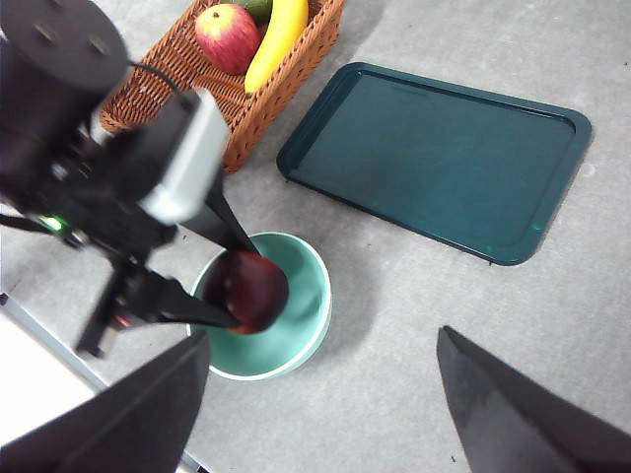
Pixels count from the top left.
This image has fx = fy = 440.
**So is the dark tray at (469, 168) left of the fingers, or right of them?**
My answer: right.

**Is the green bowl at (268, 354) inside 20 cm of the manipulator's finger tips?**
No.

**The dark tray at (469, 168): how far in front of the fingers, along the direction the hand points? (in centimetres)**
Something like 29.6 cm.

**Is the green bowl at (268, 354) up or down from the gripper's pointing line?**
Go down.

